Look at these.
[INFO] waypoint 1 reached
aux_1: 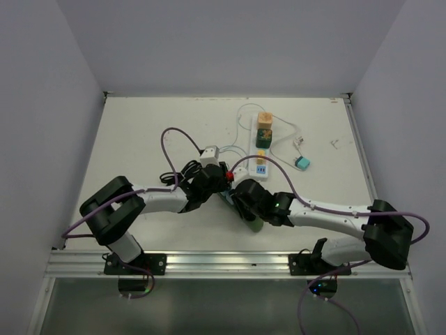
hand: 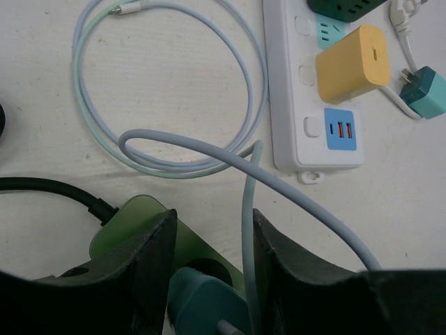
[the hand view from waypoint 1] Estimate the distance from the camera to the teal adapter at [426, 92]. approx. 0.291 meters
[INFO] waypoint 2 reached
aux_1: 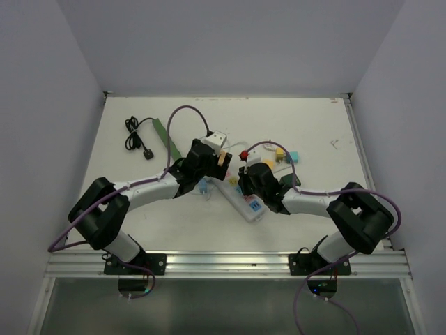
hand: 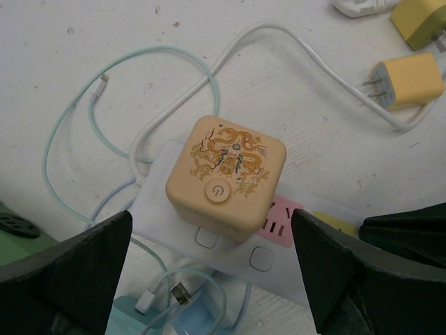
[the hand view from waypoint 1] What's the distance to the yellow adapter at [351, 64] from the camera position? approx. 0.186 meters
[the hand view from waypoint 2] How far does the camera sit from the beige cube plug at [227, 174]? approx. 0.145 meters
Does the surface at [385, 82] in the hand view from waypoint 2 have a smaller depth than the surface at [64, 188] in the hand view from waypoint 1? nope
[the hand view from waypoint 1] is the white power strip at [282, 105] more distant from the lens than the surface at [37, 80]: yep
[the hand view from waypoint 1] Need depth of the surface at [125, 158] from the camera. approx. 0.174 meters
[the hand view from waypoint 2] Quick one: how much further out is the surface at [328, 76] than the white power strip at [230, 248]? approx. 0.061 meters
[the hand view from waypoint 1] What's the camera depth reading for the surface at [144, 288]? approx. 0.088 meters
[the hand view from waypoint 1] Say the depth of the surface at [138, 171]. approx. 0.177 meters
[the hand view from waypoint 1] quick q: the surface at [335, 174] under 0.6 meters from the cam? yep
